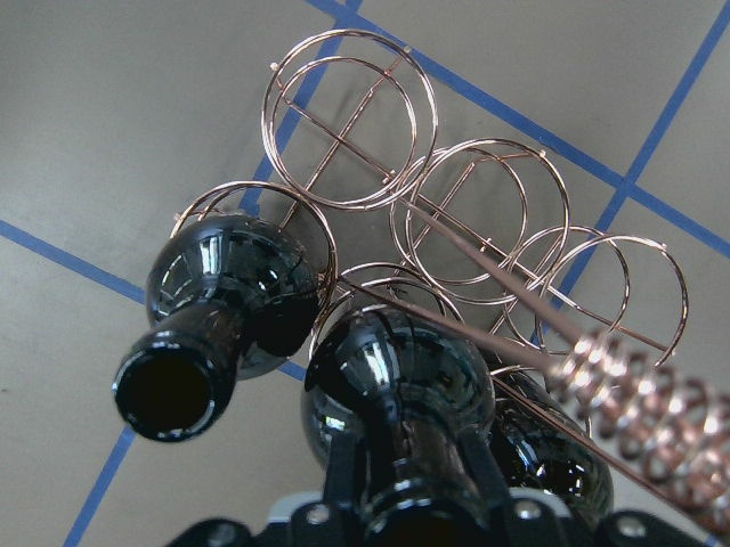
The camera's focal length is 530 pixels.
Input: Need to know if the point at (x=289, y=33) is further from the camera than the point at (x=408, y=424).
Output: yes
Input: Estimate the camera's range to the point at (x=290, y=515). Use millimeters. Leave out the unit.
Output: 113
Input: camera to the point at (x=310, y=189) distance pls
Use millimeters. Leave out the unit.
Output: 372
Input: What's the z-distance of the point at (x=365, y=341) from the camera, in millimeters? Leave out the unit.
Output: 187
